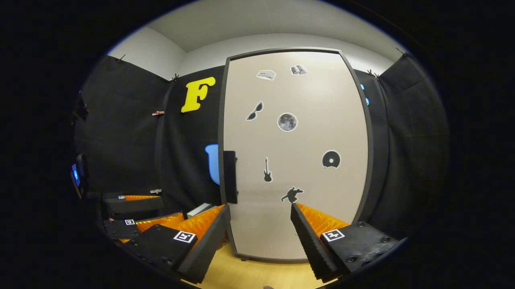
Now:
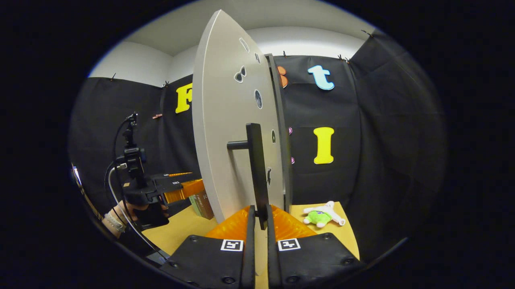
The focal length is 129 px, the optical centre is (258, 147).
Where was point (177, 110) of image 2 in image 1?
[183, 109]
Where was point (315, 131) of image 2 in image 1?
hidden
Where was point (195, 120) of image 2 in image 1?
moved
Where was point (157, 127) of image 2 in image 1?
[156, 126]
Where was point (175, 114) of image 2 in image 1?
[180, 113]
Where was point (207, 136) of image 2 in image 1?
moved
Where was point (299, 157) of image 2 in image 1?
hidden
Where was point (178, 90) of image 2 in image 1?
[188, 84]
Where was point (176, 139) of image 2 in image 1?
[176, 142]
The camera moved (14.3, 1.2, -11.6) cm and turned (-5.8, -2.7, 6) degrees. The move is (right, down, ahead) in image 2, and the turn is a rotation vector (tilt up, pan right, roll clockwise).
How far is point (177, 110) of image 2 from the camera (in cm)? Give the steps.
In image 1: (183, 109)
Lens distortion: too large to triangulate
Estimated depth: about 88.7 cm
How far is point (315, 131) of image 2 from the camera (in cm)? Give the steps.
In image 1: hidden, so can't triangulate
Estimated depth: about 81.5 cm
